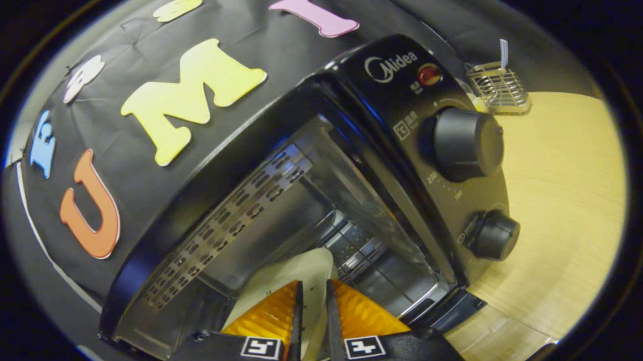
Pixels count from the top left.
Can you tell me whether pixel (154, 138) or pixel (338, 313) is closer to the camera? pixel (338, 313)
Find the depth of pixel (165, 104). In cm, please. about 40.2 centimeters
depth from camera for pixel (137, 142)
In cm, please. about 37.9 centimeters
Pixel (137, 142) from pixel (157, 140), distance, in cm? about 6.6 centimeters
